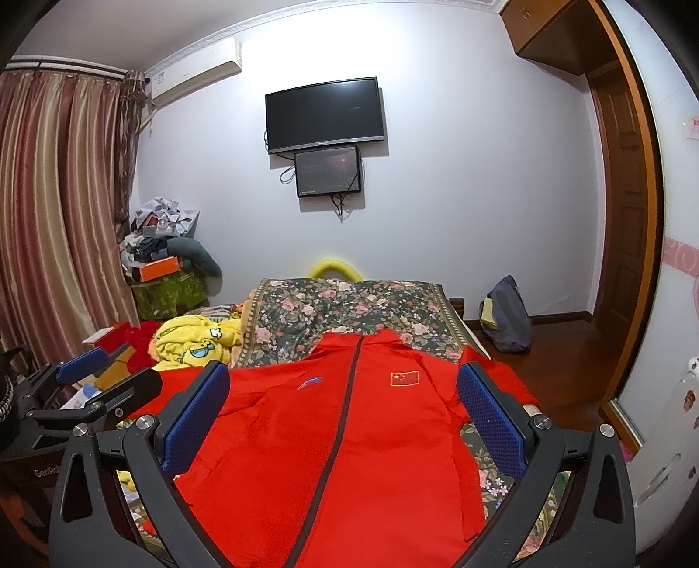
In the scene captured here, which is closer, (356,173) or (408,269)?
(356,173)

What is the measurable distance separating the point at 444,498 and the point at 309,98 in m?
1.791

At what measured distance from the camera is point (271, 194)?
5.294 ft

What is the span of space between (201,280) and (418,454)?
6.147 ft

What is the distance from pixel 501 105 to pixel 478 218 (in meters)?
0.817

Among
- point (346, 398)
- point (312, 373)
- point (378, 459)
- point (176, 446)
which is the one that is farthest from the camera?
point (312, 373)

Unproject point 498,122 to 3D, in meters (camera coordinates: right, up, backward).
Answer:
(0.995, 1.056, -1.251)

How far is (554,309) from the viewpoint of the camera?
62.01 inches

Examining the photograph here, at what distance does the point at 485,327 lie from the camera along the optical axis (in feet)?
5.013

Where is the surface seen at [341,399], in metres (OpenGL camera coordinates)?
(-0.001, -0.204, -0.463)

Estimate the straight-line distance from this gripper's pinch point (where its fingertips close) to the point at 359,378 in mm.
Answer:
412

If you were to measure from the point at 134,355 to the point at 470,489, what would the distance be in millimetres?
870

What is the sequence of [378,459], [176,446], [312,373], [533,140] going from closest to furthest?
[176,446]
[378,459]
[312,373]
[533,140]

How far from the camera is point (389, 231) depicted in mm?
1597

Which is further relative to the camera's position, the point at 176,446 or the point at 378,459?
the point at 378,459

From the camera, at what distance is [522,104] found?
1.160 meters

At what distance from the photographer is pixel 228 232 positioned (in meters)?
1.730

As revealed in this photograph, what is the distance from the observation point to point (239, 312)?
2.823 feet

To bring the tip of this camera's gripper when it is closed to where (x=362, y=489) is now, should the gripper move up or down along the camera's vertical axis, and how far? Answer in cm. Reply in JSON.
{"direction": "down", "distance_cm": 20.1}

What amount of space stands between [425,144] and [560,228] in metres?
1.127

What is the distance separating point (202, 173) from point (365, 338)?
1707 mm

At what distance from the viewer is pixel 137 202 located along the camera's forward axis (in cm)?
170.8

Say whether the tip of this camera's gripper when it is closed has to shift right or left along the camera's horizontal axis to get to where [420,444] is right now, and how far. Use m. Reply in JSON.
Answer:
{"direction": "right", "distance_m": 0.112}

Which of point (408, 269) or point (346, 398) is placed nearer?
point (346, 398)

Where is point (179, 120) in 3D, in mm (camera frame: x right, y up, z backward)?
(-1256, 1295, -1480)

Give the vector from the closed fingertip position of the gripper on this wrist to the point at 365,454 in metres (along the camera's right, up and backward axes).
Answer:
(0.032, -0.195, -0.193)

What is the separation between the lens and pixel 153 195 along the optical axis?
1.697 metres
